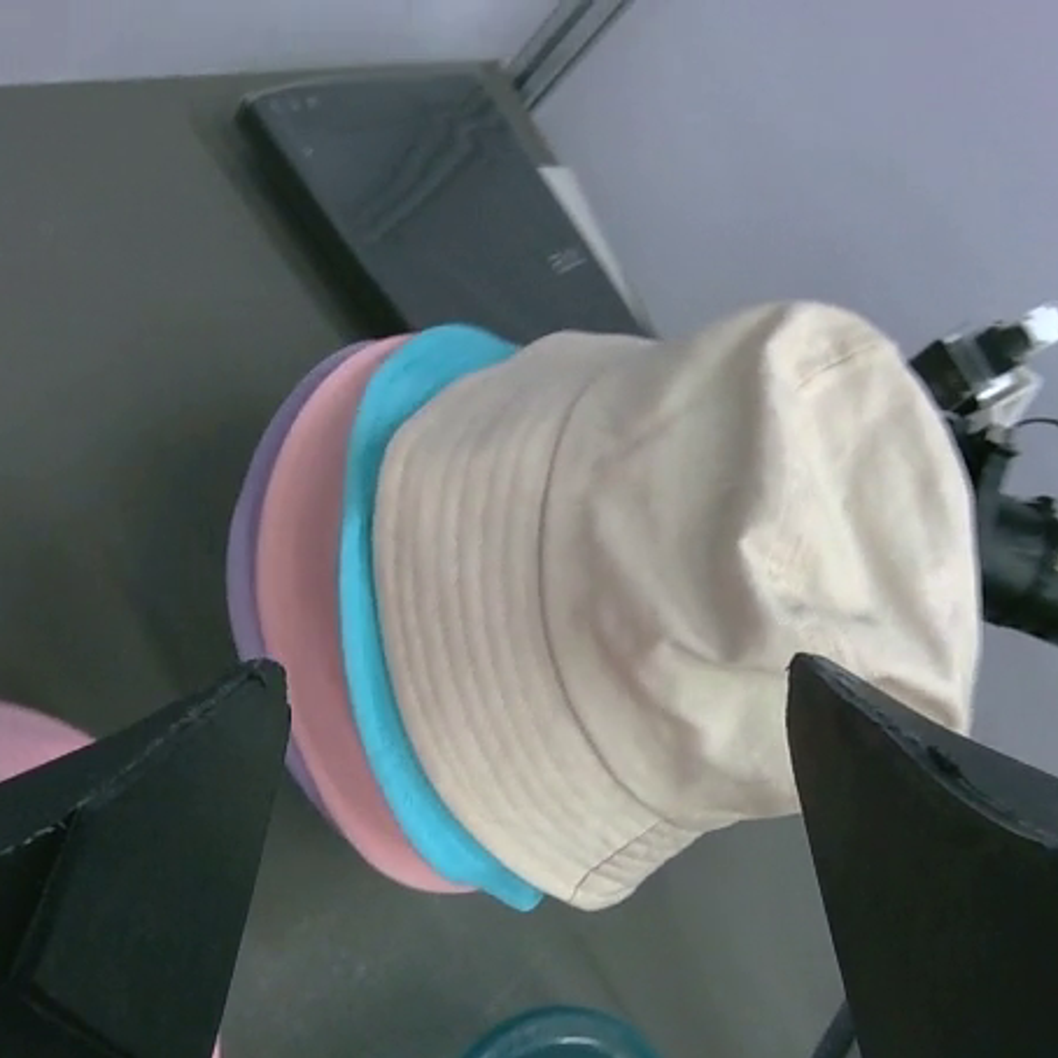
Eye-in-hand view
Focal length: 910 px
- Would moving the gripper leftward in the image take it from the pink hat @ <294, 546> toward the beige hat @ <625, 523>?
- No
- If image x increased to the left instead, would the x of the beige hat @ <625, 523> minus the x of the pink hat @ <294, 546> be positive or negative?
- Negative
